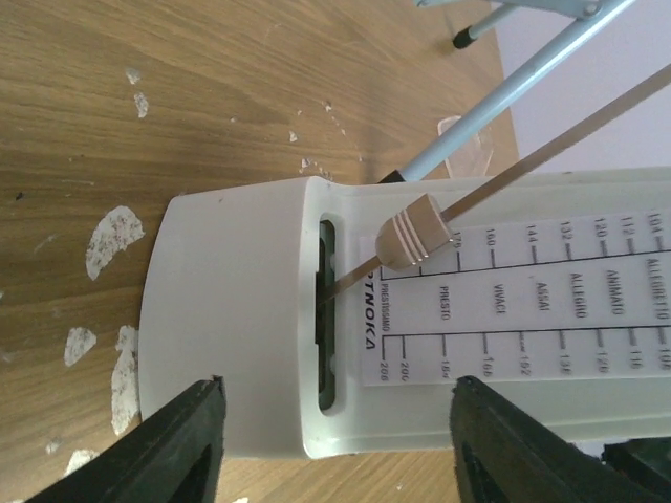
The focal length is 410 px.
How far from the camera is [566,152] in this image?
686 mm

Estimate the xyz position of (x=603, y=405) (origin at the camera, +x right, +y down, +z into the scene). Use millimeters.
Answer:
(71, 39, 107)

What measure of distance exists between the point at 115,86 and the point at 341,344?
120mm

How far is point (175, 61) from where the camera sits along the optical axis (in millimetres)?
167

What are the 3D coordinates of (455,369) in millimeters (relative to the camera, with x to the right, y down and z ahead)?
(33, 31, 112)

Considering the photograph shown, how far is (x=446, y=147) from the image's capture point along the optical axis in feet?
0.82

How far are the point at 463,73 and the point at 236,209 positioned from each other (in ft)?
1.50

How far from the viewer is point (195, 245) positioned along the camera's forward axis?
133mm

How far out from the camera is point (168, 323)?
0.424 feet

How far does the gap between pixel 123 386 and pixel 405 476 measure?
0.20m

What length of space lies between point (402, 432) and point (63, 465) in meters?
0.10

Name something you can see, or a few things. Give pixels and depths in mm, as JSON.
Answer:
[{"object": "printed scale", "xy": [524, 304], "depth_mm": 112}, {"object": "white metronome", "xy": [241, 314], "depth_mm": 117}]

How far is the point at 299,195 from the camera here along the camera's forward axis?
0.394ft

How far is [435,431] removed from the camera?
0.365 feet

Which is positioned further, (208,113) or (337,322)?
(208,113)

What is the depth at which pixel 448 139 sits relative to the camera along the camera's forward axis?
0.25 metres

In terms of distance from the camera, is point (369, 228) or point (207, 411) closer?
point (207, 411)
